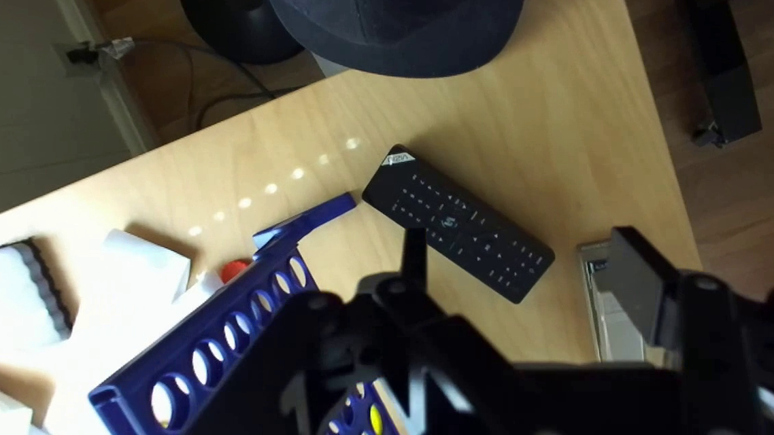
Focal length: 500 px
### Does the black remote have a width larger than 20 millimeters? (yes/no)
yes

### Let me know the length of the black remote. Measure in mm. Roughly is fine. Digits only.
156

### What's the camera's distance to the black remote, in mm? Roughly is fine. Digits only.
397

